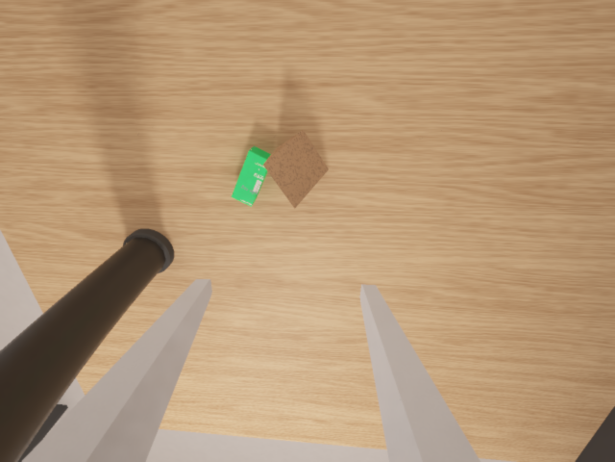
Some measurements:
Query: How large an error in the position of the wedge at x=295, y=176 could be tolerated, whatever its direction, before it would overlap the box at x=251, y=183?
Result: 8 millimetres
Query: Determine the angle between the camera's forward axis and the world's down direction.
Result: 28 deg
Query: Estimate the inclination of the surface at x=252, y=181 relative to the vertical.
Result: 90 deg
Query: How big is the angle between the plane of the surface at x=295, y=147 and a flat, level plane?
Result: 61 deg
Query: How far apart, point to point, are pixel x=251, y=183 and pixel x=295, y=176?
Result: 81 millimetres
